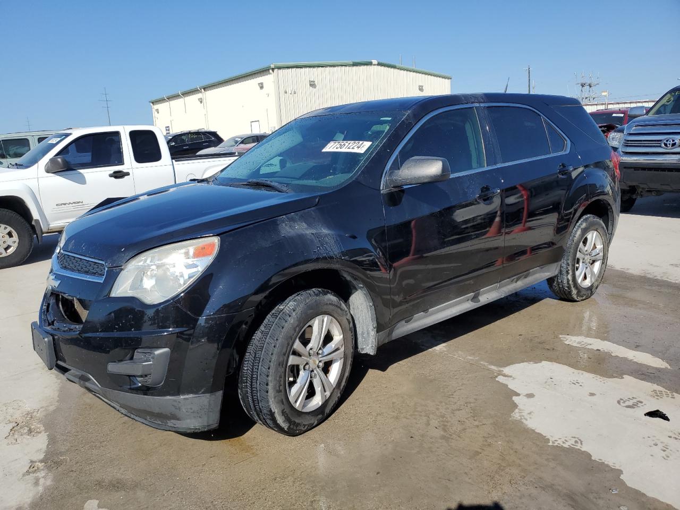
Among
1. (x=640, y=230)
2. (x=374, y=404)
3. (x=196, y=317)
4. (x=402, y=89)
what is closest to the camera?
(x=196, y=317)

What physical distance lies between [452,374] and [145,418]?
6.58 feet

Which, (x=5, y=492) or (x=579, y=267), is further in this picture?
(x=579, y=267)

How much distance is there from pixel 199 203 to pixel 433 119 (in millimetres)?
1648

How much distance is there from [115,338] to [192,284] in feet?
1.45

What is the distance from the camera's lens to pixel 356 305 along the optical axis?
3.26 m

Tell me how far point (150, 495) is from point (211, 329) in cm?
84

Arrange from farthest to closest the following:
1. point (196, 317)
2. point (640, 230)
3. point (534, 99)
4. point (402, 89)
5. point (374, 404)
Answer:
point (402, 89), point (640, 230), point (534, 99), point (374, 404), point (196, 317)

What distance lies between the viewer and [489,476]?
8.61 ft

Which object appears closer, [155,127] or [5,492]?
[5,492]

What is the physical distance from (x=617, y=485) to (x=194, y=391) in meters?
2.01

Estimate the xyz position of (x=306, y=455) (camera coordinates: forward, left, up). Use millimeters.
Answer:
(2846, 175, -1040)

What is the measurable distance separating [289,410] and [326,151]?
1703 millimetres

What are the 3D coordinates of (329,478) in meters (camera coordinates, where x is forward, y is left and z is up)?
(2.64, 0.05, -1.08)

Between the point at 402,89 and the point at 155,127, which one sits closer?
the point at 155,127

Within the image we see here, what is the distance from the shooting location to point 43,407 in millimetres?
3438

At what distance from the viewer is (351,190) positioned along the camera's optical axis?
10.3 ft

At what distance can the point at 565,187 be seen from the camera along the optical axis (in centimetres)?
447

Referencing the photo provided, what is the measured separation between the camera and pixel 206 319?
2.51 metres

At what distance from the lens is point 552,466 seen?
268 centimetres

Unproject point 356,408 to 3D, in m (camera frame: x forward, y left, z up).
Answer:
(3.29, -0.10, -0.92)

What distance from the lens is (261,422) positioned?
284 centimetres

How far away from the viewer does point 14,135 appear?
1319 centimetres
